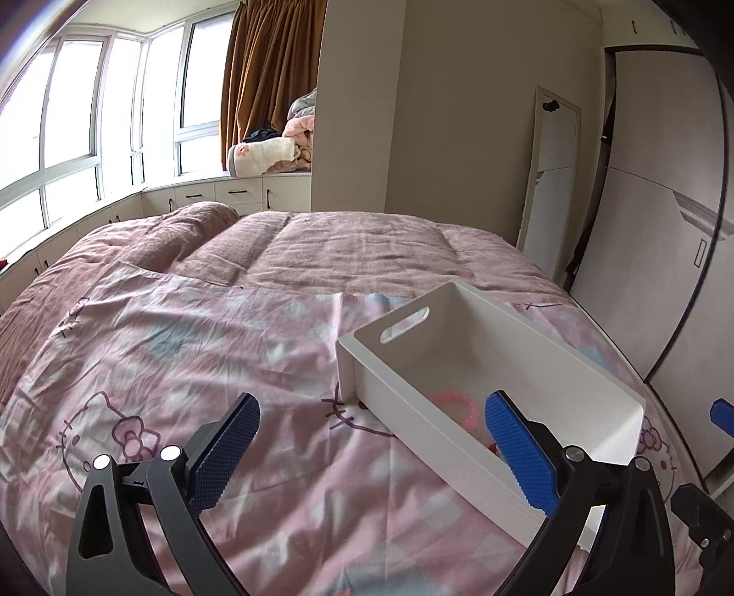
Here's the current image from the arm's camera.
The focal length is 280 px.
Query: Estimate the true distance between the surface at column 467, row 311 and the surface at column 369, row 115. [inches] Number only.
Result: 47.6
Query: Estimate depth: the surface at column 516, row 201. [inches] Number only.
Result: 55.3
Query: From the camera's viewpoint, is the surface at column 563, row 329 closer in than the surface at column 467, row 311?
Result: no
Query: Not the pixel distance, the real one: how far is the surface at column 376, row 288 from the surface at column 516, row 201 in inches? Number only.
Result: 54.7
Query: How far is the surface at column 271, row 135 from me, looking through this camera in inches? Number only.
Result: 57.9
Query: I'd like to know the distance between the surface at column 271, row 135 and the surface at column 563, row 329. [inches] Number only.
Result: 73.6
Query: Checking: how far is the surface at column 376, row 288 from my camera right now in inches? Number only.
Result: 19.9
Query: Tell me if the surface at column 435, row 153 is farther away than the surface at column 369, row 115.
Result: yes
